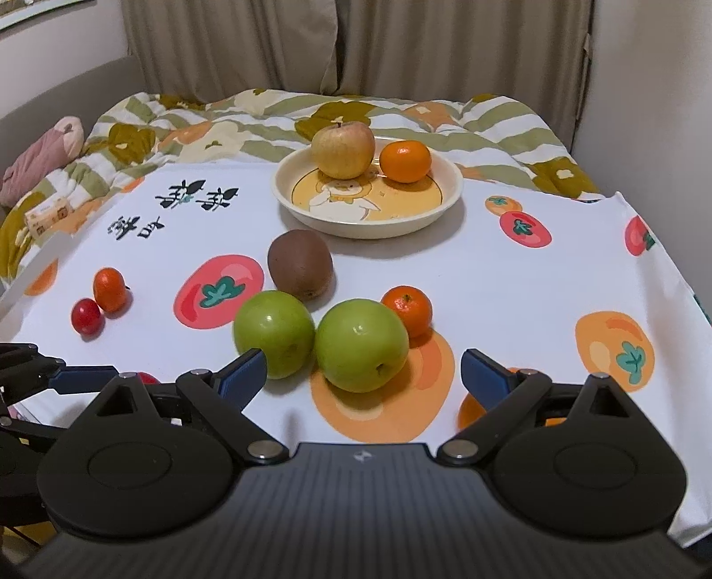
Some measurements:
<question>Tell me the distance from the viewpoint to the yellow apple near (x=343, y=149).</question>
<answer>~33.4 cm</answer>
<question>Check: the cream plate near (x=365, y=227) nearer than 10 cm to camera?</question>
<answer>no</answer>
<question>Compute the norm of the vector from the spot at (x=321, y=469) to the kiwi near (x=301, y=265).</question>
<answer>~19.2 cm</answer>
<question>For this image, determine the depth of the spot at (x=564, y=178).</question>
<answer>~72.4 cm</answer>
<question>Give the depth of the spot at (x=188, y=305) relative to the camera.</question>
<answer>~24.7 cm</answer>
<question>Tell me the distance from the viewpoint to the striped floral quilt near (x=223, y=125).</question>
<answer>~98.7 cm</answer>
<question>Tell which is farther away: the kiwi near (x=301, y=265) or the spot at (x=321, y=469).</question>
<answer>the kiwi near (x=301, y=265)</answer>
<question>What's the range from the camera to the spot at (x=570, y=57)?</question>
<answer>~92.1 cm</answer>
